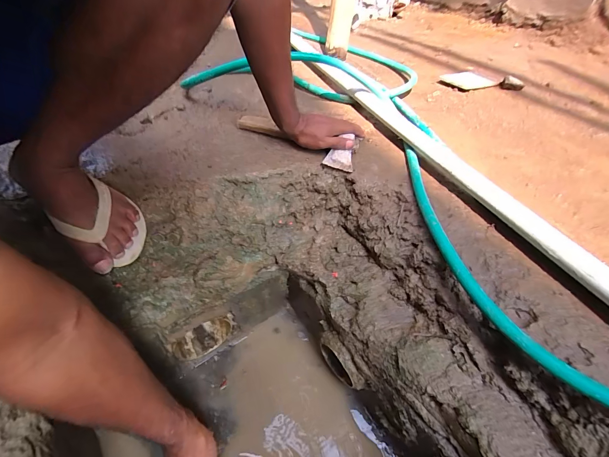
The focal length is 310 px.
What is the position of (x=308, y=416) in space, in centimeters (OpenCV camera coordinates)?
(0.7, 35.2, 57.3)

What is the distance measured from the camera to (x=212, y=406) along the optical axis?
56.1 cm

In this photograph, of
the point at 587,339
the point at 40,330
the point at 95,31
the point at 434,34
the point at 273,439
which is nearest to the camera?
the point at 40,330

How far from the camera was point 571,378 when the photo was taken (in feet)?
1.000

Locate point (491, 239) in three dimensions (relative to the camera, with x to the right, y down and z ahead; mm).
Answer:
(276, 16, 450)

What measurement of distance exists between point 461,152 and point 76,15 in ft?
2.002

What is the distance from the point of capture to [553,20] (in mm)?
1138

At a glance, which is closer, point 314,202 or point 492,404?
point 492,404

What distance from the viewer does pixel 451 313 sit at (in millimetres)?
420

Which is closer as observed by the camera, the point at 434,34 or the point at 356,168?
the point at 356,168

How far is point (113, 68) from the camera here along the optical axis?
0.320 m

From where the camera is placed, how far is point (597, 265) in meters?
0.366

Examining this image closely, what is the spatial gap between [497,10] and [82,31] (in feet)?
5.294

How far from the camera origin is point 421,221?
49.2 cm

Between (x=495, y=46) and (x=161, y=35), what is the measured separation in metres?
1.238

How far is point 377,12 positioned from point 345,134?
3.577ft

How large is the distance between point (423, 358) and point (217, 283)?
13.08 inches

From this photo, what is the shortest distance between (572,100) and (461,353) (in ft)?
2.526

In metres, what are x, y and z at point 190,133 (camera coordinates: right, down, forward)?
(-0.245, -0.205, 0.658)

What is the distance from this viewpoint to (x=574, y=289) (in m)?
0.388

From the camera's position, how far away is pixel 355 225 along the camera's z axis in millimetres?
560

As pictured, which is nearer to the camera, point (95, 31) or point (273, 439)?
point (95, 31)

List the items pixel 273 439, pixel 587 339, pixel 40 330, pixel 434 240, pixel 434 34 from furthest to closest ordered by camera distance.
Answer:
pixel 434 34, pixel 273 439, pixel 434 240, pixel 587 339, pixel 40 330
